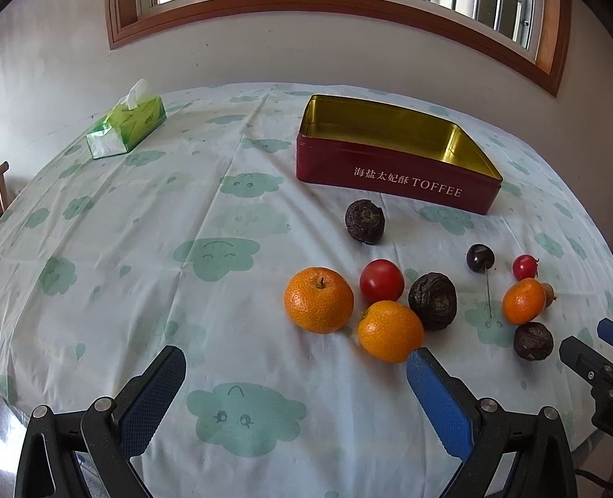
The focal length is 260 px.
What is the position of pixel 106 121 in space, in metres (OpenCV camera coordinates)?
(-0.320, -0.219, 0.296)

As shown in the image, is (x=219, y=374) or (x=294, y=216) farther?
(x=294, y=216)

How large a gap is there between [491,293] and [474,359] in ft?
0.23

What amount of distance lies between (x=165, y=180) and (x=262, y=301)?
20.3 cm

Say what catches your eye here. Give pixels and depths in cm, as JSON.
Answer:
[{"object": "mandarin", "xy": [390, 331], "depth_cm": 13.4}]

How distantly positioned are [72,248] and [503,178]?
612mm

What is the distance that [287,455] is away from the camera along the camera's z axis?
4.28 inches

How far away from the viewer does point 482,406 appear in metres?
0.06

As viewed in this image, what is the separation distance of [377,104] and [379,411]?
15.10 inches

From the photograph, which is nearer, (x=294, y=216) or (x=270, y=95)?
(x=294, y=216)

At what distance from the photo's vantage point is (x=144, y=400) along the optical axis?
6.4 cm

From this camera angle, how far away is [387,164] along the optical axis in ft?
0.79

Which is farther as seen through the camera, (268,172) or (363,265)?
(268,172)

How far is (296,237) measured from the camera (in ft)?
0.71

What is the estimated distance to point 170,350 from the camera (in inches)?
3.55

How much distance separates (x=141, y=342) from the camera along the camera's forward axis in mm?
144

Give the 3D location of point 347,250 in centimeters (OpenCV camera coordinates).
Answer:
(3.3, 0.1, 20.8)

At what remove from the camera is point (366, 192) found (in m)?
0.26
